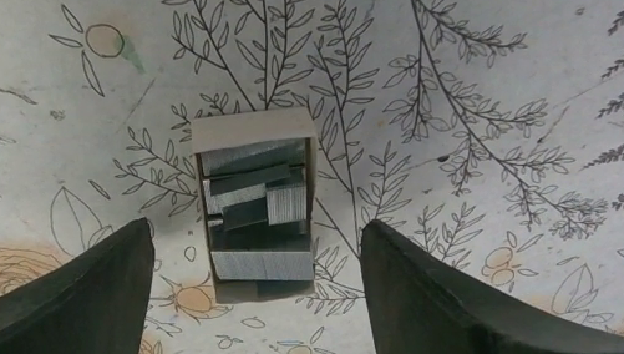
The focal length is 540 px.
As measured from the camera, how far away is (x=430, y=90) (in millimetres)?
141

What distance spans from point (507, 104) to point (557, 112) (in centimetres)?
1.6

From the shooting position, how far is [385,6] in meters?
0.12

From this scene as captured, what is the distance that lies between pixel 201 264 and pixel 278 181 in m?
0.05

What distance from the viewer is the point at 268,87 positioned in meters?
0.13

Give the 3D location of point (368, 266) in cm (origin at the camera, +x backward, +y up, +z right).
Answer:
(-14.0, -2.3, 1.4)

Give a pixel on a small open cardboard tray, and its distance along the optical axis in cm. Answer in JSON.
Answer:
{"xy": [258, 212], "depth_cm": 13.9}

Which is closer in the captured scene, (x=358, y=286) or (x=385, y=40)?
(x=385, y=40)

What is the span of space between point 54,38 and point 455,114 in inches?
4.01

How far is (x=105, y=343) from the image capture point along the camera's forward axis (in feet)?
0.33

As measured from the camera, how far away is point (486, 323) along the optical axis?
0.257ft

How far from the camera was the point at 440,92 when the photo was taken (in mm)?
142

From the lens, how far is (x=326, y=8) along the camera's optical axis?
0.12 meters

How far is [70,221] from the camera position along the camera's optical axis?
144 mm

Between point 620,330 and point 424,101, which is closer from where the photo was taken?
point 424,101

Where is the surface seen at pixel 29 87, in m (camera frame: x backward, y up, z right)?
(-0.119, 0.021, -0.066)

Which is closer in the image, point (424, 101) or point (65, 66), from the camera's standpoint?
point (65, 66)

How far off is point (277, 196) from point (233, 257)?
0.02m
